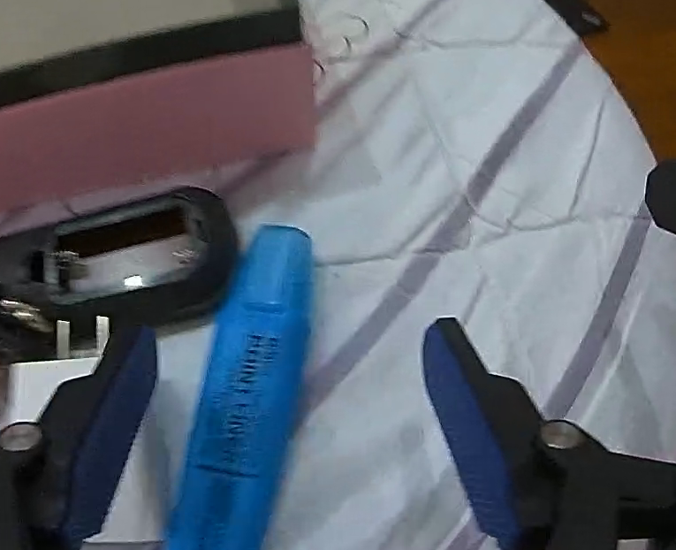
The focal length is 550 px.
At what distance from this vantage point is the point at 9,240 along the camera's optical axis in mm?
157

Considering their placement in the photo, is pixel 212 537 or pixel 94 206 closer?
pixel 212 537

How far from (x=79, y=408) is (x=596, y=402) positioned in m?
0.134

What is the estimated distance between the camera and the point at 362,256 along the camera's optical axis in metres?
0.170

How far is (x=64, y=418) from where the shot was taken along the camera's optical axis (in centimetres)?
8.0

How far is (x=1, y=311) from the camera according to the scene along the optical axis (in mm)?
133

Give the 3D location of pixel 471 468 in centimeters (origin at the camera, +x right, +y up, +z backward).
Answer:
(2.3, -3.4, -8.9)

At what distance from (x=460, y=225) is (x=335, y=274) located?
4.5cm

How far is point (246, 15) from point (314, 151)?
0.060 metres

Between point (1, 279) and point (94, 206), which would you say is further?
point (94, 206)

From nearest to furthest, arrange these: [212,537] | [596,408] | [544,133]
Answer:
[212,537] → [596,408] → [544,133]

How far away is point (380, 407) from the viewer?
0.146 meters

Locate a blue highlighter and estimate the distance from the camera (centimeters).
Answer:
[245,411], 13.4 centimeters

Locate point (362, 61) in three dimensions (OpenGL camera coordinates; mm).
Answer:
(11, 88, -215)

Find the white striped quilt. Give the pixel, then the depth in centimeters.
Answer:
[474, 181], 18.4 centimeters

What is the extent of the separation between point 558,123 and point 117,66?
0.164m

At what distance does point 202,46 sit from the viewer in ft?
0.475

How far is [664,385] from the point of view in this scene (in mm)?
149

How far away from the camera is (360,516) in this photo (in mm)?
131
